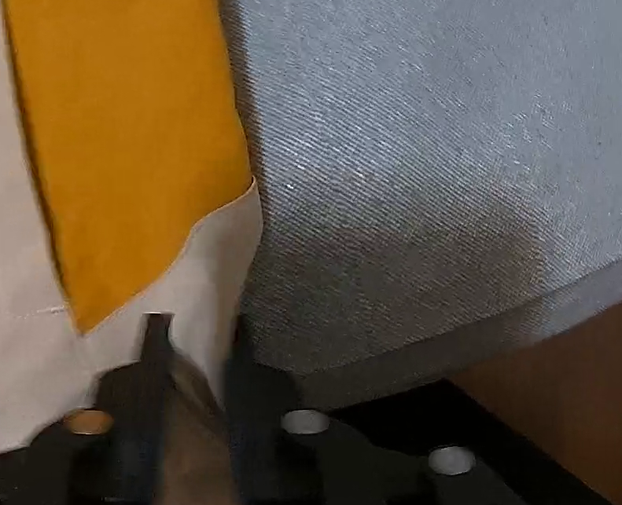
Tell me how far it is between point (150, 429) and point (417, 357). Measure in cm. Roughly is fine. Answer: 8
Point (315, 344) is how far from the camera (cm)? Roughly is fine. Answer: 13
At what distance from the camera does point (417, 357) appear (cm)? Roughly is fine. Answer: 14
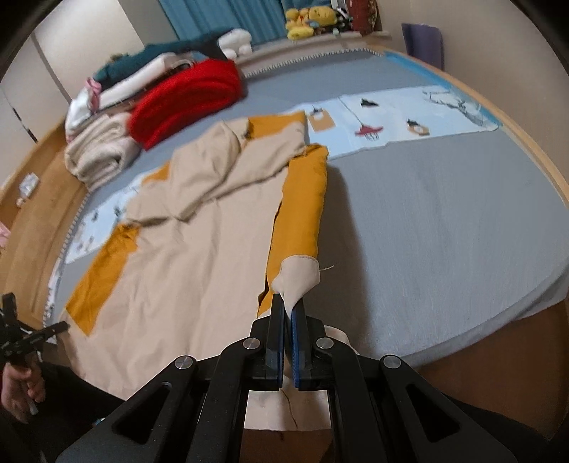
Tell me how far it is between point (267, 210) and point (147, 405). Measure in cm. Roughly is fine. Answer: 37
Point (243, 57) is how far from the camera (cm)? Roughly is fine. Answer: 98
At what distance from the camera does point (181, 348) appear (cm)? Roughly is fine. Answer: 30
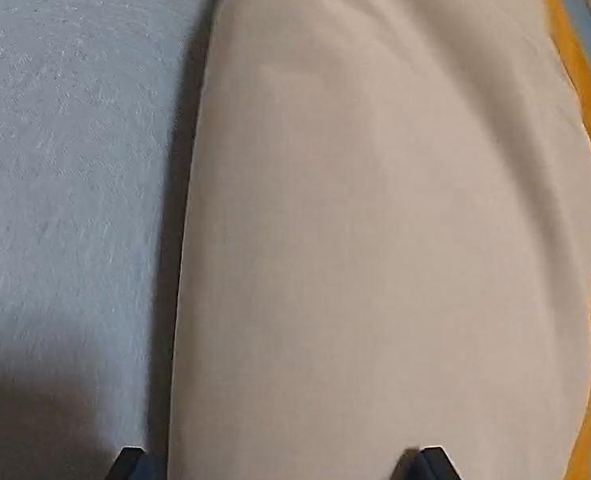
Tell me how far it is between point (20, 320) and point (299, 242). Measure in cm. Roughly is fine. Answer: 8
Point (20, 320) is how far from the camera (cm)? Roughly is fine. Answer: 11
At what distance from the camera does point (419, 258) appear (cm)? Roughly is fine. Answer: 14
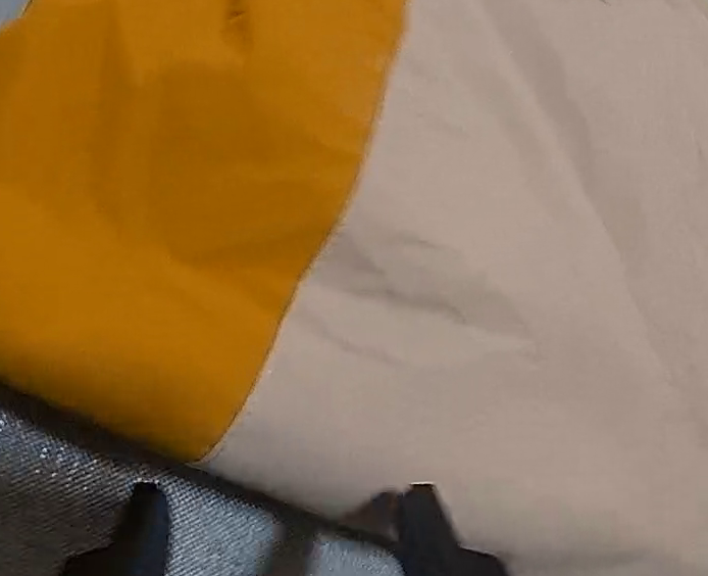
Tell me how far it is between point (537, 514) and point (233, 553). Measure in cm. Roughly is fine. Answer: 8
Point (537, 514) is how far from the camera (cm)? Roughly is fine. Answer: 15
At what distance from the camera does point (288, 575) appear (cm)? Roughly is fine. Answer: 15
